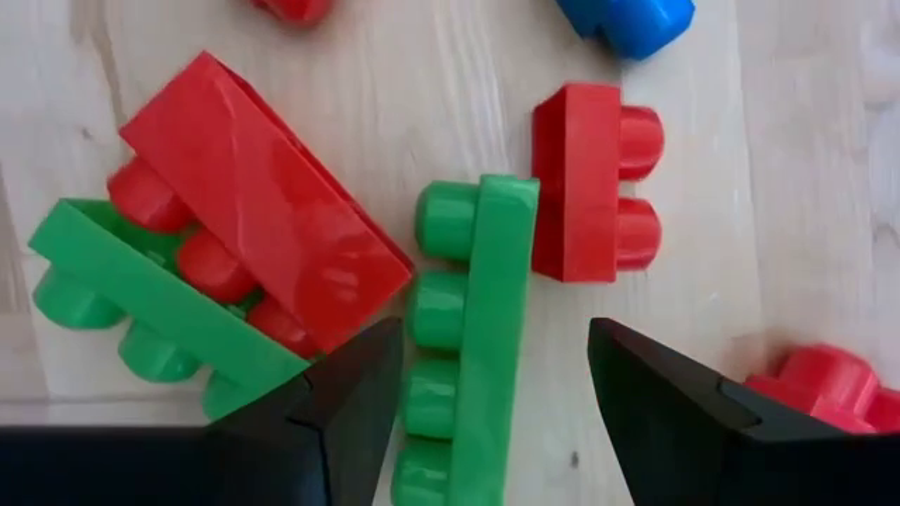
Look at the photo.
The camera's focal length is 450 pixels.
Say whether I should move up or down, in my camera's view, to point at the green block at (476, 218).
up

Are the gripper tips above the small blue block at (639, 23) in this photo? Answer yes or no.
No

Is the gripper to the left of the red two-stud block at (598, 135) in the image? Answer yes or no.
Yes

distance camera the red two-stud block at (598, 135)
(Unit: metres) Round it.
0.14

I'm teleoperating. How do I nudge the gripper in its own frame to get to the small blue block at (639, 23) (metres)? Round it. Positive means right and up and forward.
[0.05, 0.08, 0.07]

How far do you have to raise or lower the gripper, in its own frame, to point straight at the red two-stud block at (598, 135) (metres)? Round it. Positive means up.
0.04

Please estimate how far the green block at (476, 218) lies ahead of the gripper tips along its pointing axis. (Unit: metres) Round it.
0.04

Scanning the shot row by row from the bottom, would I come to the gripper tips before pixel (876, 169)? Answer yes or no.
Yes

